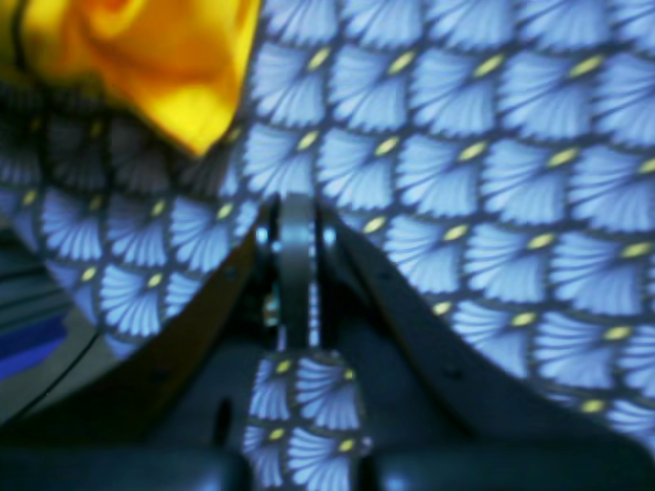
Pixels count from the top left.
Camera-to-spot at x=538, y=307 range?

132 mm

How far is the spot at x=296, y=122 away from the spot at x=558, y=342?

119 mm

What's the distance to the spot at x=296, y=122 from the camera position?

132 mm

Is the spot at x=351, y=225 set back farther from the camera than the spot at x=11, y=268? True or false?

false

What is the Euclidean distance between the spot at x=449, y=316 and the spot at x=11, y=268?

292 mm

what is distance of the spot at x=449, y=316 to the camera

134 mm

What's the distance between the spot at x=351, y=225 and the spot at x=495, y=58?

71 mm

